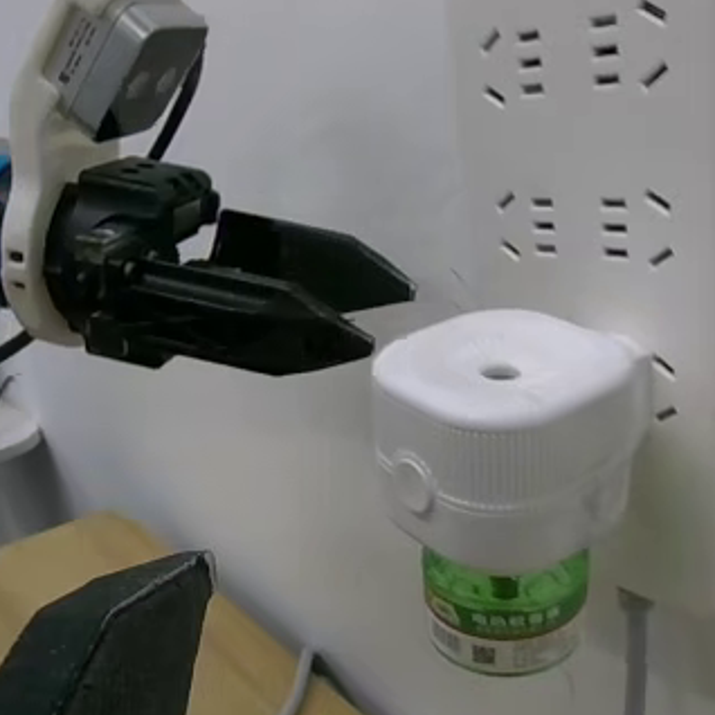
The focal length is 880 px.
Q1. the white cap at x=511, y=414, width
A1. 2.6 in wide.

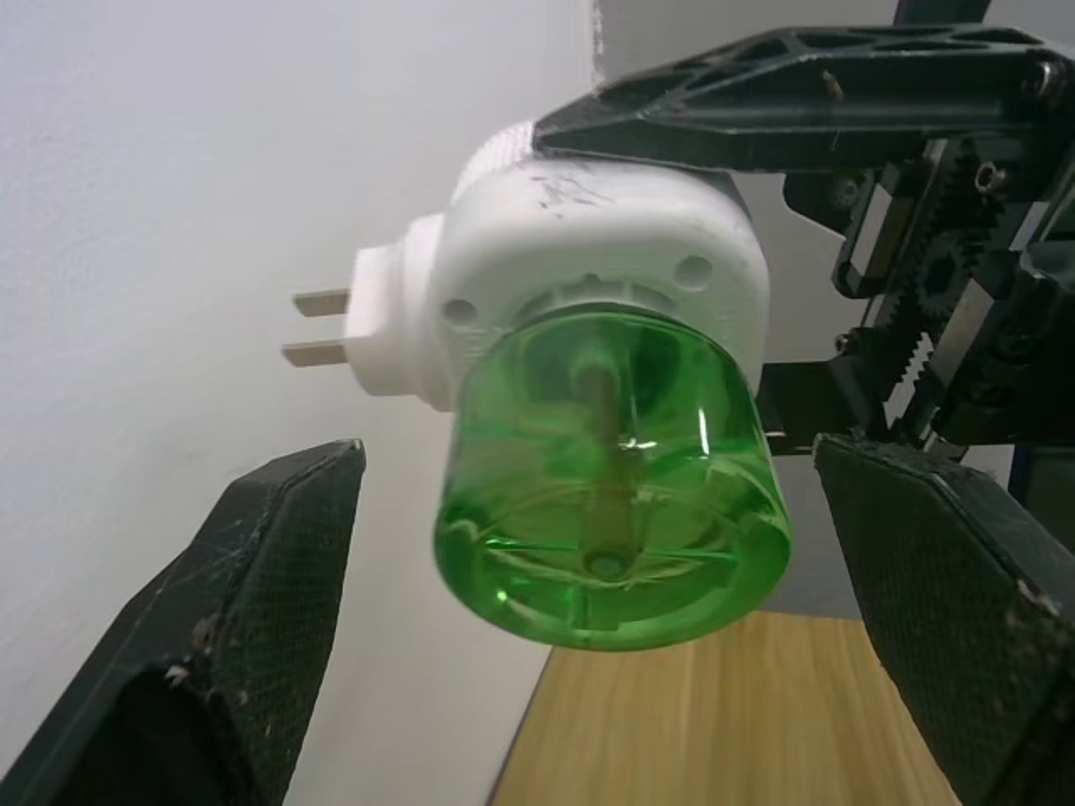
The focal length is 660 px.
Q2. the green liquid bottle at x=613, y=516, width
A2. 1.7 in wide.

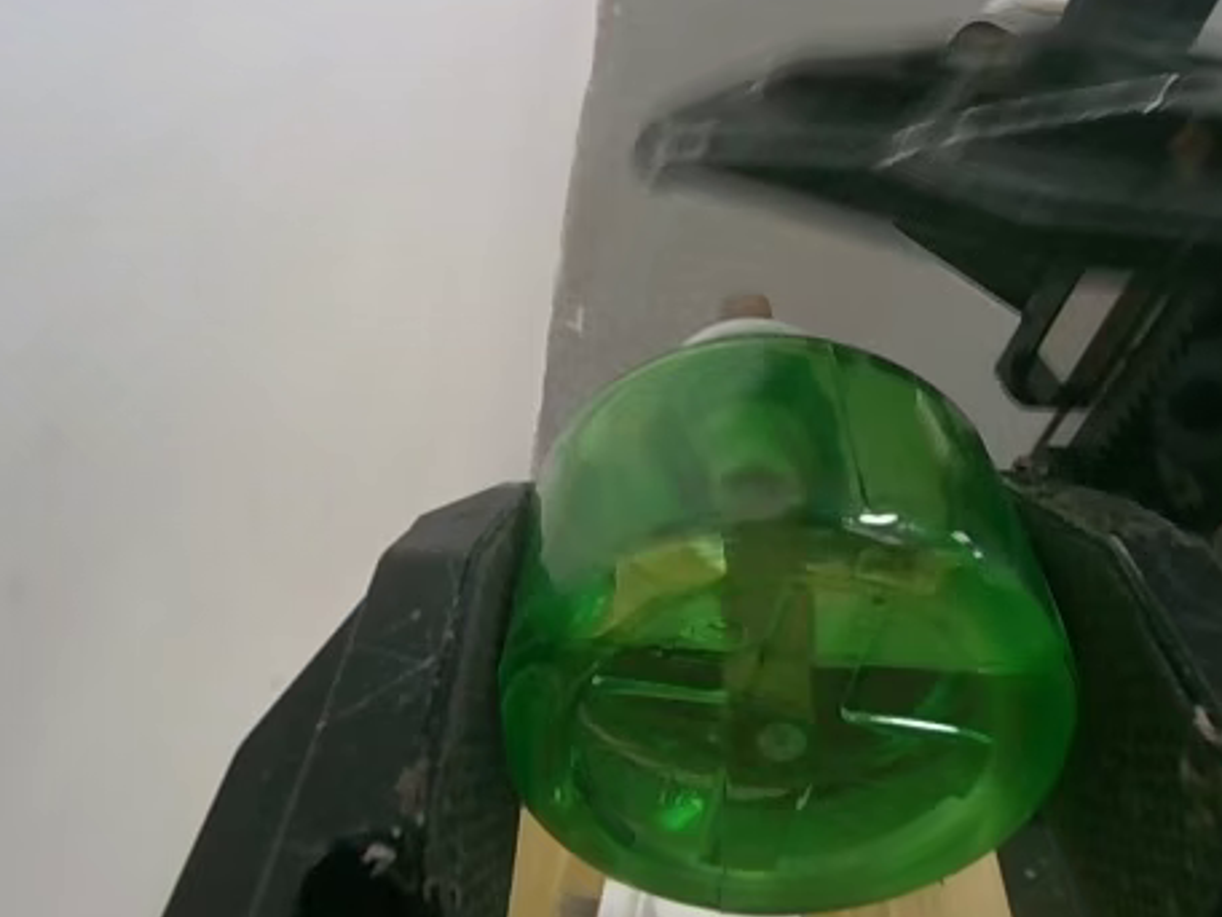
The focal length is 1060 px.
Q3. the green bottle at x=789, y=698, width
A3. 1.6 in wide.

